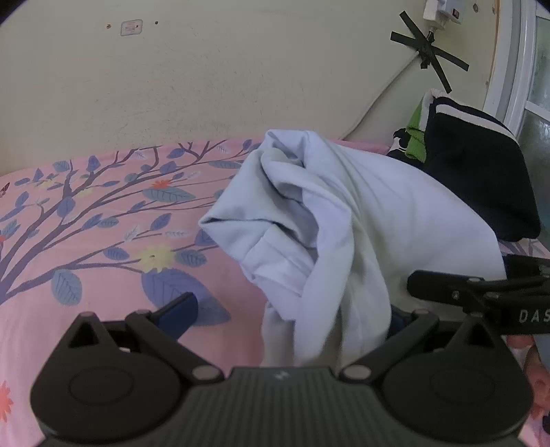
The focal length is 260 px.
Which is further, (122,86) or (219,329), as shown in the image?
(122,86)

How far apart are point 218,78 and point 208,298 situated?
1.055 ft

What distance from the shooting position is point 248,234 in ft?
0.41

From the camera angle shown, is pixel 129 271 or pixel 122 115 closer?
pixel 129 271

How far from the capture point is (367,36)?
0.31 metres

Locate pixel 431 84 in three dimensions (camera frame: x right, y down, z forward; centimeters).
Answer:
(30.7, -30.7, 38.4)

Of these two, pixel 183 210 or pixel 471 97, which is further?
pixel 471 97

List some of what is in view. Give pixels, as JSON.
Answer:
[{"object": "window", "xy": [536, 69]}]

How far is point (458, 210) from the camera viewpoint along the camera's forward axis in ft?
0.54

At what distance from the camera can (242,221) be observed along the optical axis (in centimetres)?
12.5

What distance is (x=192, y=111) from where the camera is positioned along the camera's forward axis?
1.125 feet

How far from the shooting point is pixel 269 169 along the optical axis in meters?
0.13

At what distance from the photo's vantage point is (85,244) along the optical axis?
18.0 cm

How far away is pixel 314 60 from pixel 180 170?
10.52 inches

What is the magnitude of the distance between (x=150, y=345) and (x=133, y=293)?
101 mm

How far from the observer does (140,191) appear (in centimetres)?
26.5

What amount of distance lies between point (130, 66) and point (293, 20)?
0.25m

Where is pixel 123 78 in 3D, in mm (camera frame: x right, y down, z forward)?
(-235, -235, 274)
